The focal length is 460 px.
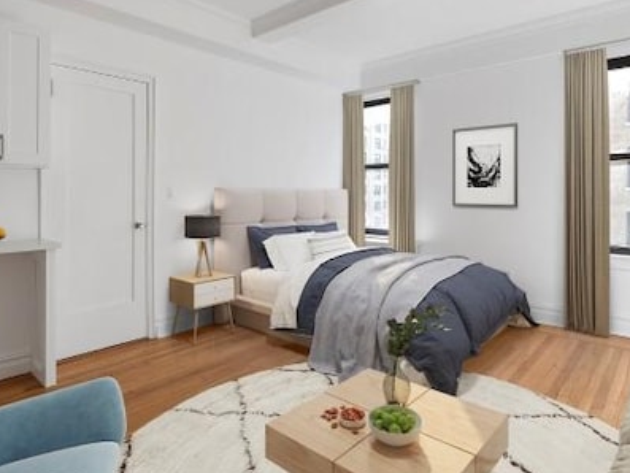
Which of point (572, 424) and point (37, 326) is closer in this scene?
point (572, 424)

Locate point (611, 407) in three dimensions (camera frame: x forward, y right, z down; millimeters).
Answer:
(2803, 1776, 1012)

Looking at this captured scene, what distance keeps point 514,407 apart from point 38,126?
3551mm

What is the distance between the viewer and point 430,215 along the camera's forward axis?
207 inches

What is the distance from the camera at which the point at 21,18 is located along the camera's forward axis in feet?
10.3

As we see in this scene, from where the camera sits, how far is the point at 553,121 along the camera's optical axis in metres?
4.29

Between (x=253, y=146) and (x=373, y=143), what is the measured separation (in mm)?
1806

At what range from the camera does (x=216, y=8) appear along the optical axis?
3924mm

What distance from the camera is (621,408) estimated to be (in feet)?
9.10

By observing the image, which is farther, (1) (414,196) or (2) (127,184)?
(1) (414,196)

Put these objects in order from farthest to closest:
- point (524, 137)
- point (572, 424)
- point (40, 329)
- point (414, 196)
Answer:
point (414, 196)
point (524, 137)
point (40, 329)
point (572, 424)

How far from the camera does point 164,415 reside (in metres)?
2.72

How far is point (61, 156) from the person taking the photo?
3438 millimetres

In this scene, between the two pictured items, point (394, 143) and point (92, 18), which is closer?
point (92, 18)

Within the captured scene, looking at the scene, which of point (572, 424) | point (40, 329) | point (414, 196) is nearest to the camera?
point (572, 424)

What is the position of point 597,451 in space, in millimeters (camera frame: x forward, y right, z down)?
(2329, 1396, 1055)

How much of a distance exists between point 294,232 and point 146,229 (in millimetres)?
1459

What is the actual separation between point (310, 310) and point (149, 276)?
4.98ft

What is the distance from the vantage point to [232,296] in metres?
4.24

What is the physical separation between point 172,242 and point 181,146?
88 cm

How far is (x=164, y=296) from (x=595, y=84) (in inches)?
169

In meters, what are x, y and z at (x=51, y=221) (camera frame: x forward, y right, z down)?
(3.42, -1.97, -0.12)

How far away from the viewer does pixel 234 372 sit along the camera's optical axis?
3.36 m
